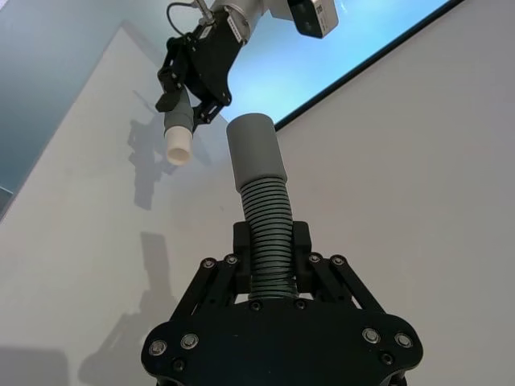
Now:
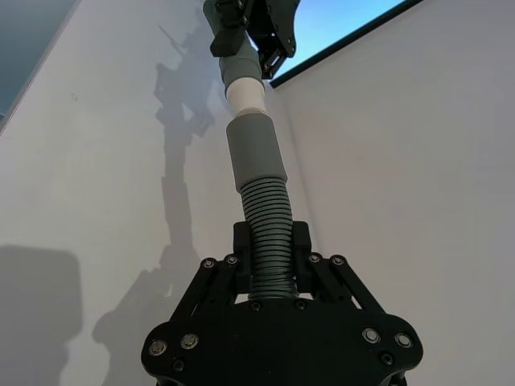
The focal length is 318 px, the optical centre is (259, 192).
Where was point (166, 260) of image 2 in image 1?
[144, 304]
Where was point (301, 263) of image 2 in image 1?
on the gripper
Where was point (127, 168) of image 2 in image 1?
[109, 228]
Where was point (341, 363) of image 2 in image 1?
on the gripper
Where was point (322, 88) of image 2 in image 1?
[295, 139]
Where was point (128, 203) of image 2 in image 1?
[110, 257]
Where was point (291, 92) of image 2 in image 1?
hidden
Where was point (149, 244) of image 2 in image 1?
[129, 291]
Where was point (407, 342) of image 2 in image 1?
on the gripper
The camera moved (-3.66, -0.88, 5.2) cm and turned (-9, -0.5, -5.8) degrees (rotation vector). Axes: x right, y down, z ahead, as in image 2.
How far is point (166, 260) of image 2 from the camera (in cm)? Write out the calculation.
In image 1: (144, 304)
Lens distortion: small
With the camera's turn undone = (144, 304) rotated by (9, 0.5, 5.8) degrees = (144, 239)
Parallax in x = 144 - 166 = -22 px
Pixels from centre = 144 - 259 = -115 px
Depth = (focal length * move right - pixels from centre * move ahead) / parallax = (318 * (-3.66) - (-115) * 5.2) / (-22) = (-1163.88 - (-598)) / (-22) = -565.88 / (-22) = 25.7 cm
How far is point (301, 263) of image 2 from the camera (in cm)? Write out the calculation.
In image 1: it moves with the camera, so can't triangulate
Estimated depth ~ 15.7 cm
